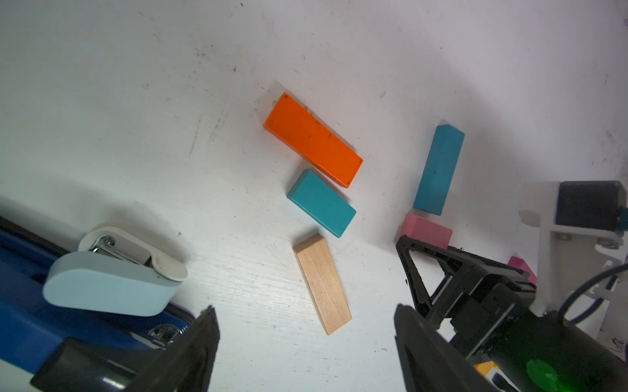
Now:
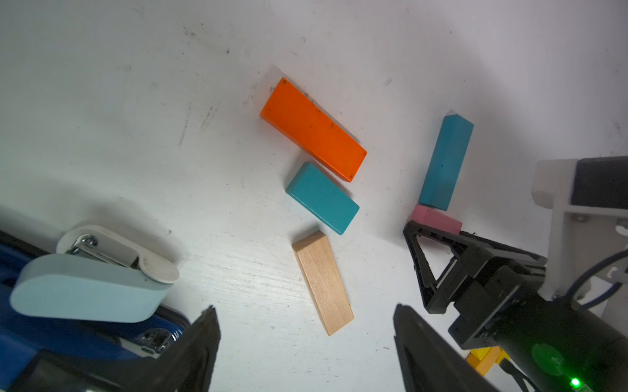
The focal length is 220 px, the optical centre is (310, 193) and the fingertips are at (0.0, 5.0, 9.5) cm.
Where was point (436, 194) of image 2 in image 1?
[429, 200]
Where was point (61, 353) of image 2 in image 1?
[83, 341]
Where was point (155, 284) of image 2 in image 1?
[167, 281]
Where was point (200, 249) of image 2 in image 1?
[206, 250]
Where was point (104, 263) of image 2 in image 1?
[121, 261]
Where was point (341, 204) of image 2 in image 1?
[339, 209]
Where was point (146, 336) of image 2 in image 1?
[156, 332]
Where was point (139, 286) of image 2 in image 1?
[152, 282]
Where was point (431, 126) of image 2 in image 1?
[424, 135]
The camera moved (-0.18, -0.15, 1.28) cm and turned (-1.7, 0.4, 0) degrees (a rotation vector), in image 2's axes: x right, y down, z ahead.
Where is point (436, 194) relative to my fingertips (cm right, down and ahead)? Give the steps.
Same point in image 1: (429, 200)
Lens distortion: small
Corrected for the turn = (429, 200) rotated by (1.7, -0.4, 0) degrees = (427, 193)
Shift in x = 427 − 436 = -9 px, too small to triangulate
Depth by eye ≈ 22.5 cm
Right of the camera = (x − centre x) × depth / focal length = (436 − 310) × 22.5 / 220 = 12.9 cm
Down from the camera = (y − centre y) × depth / focal length = (194 − 193) × 22.5 / 220 = 0.1 cm
From the fingertips = (right, down, depth) − fingertips = (12.9, 0.1, 22.5) − (0.0, 5.0, 9.5) = (12.9, -4.9, 13.0) cm
Between the fingers? no
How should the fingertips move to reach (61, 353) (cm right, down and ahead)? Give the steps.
Same point in image 1: (83, 341)
Lens distortion: small
Corrected for the turn = (83, 341) rotated by (1.7, -0.4, 0) degrees = (84, 333)
Shift in x = 84 − 61 = 23 px
Pixels from centre = 84 − 310 = -226 px
Depth = (focal length × move right − pixels from centre × move ahead) / shift = (220 × (-0.18) − (-226) × 1.28) / 23 = (-39.6 − (-289.28)) / 23 = 249.68 / 23 = 10.9 cm
Right of the camera ≈ -12.4 cm
Down from the camera ≈ 7.5 cm
From the fingertips = (right, down, depth) − fingertips = (-12.4, 7.5, 10.9) − (0.0, 5.0, 9.5) = (-12.4, 2.5, 1.4) cm
Between the fingers? no
